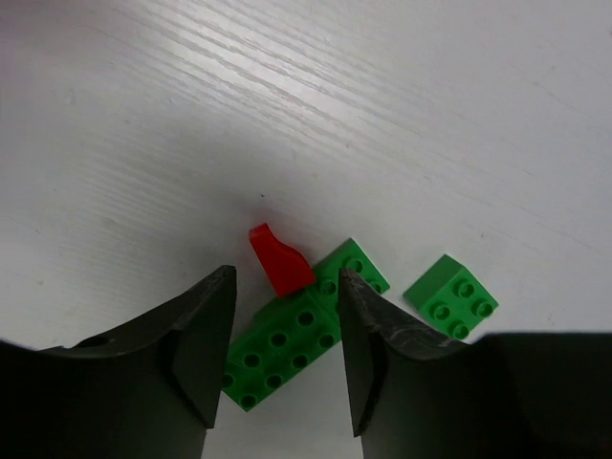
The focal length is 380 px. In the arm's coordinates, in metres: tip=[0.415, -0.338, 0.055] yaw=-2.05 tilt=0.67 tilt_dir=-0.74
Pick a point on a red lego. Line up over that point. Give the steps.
Red lego: pixel (288, 270)
Going straight down, the gripper lands at: (277, 258)
Gap right in the picture ≈ 0.005 m
Gap up in the picture ≈ -0.005 m
Picture right, in the arm's axes = (cos(yaw), sin(yaw)) = (cos(-2.05), sin(-2.05)) = (-0.461, -0.887)
Picture up, in the arm's axes = (-sin(yaw), cos(yaw)) = (0.887, -0.461)
Move = gap right × picture right + gap up × picture up = 0.005 × (-0.461, -0.887) + (-0.005) × (0.887, -0.461) = (-0.007, -0.002) m
Target = tip + move = (0.415, -0.338) + (-0.007, -0.002) = (0.408, -0.340) m
Length of the move = √((-0.007)² + (-0.002)²) = 0.007 m
Lined up already (within 0.02 m)? 0.007 < 0.02, so yes
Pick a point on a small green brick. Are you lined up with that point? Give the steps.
Small green brick: pixel (449, 296)
Going straight down, the gripper lands at: (277, 258)
Gap right in the picture ≈ 0.084 m
Gap up in the picture ≈ -0.023 m
Picture right, in the arm's axes = (cos(yaw), sin(yaw)) = (cos(-2.05), sin(-2.05)) = (-0.461, -0.887)
Picture up, in the arm's axes = (-sin(yaw), cos(yaw)) = (0.887, -0.461)
Move = gap right × picture right + gap up × picture up = 0.084 × (-0.461, -0.887) + (-0.023) × (0.887, -0.461) = (-0.059, -0.064) m
Target = tip + move = (0.415, -0.338) + (-0.059, -0.064) = (0.356, -0.402) m
Length of the move = √((-0.059)² + (-0.064)²) = 0.087 m
Lined up (within 0.02 m)? 0.087 ≥ 0.02, so no
